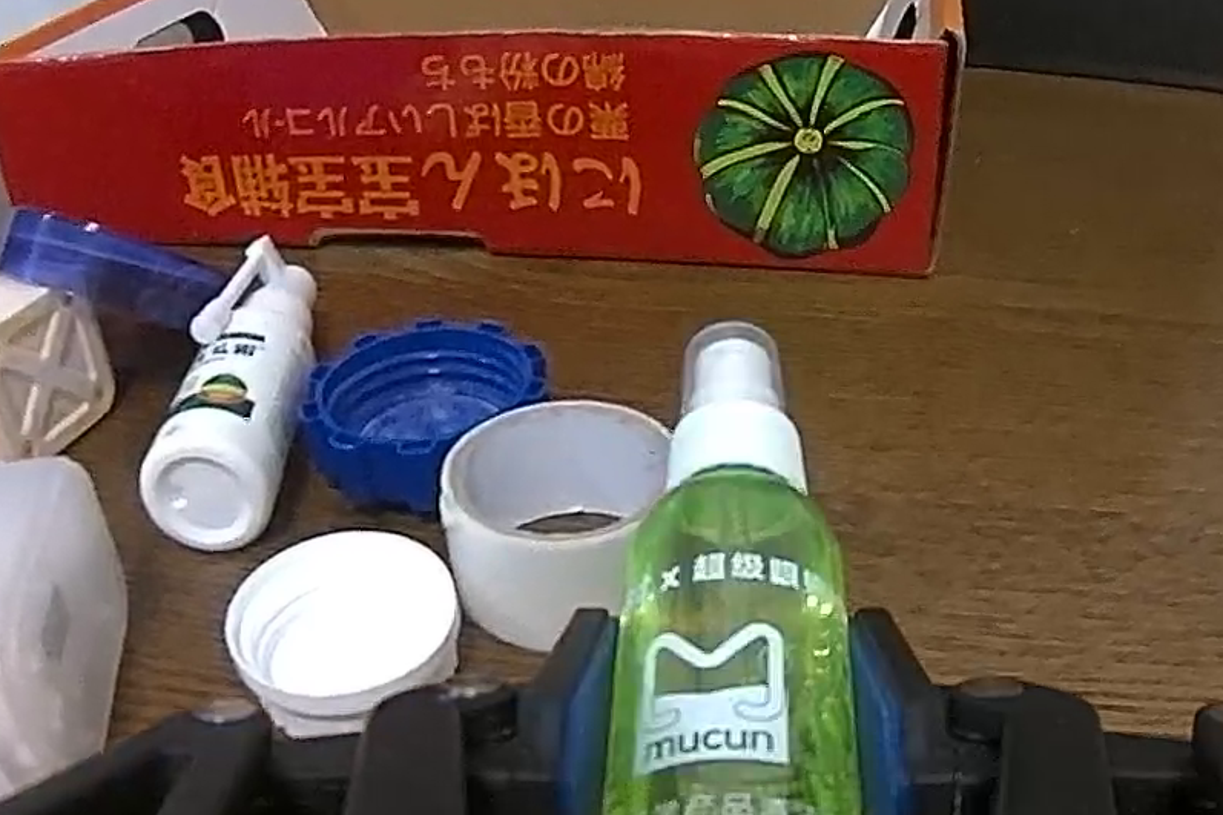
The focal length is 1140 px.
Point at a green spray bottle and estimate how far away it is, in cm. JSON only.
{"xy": [731, 688], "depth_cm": 11.8}
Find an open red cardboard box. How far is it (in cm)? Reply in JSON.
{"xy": [470, 166], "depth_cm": 31.6}
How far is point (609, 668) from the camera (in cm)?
12.3
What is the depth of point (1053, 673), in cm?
19.0
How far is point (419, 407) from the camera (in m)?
0.240
